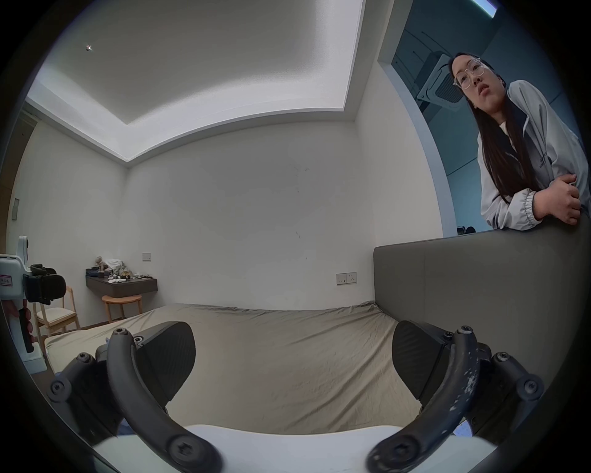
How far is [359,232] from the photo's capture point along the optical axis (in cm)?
145.2

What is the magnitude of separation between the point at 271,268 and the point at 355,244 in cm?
74.5

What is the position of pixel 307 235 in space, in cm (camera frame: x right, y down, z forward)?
(10.4, -1.3, 147.9)

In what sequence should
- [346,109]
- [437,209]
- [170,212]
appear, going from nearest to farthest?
[437,209] → [346,109] → [170,212]

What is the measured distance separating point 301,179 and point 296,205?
0.844 ft

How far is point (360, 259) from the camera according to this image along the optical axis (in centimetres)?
142.8

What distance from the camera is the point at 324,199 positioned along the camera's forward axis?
1.50 metres

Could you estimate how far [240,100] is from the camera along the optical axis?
60.14 inches

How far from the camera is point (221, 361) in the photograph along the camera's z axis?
61.8 centimetres

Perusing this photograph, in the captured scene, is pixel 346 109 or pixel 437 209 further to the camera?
pixel 346 109

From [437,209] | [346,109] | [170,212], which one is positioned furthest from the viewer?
[170,212]

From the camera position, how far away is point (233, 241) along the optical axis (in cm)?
151.4

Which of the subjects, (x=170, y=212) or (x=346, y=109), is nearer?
(x=346, y=109)

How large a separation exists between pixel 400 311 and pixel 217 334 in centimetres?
113.3

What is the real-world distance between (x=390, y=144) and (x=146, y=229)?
101.88 inches

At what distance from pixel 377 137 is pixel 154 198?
2.45m

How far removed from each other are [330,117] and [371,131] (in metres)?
0.55

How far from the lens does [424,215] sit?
0.74m

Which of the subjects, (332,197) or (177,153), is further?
(177,153)

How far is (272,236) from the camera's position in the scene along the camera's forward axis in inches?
58.91

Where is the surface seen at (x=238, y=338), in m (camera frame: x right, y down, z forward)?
(-0.334, 0.595, 0.876)

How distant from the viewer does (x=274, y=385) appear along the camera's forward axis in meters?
0.49

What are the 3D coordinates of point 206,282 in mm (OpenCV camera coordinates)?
(-854, 432, 1493)
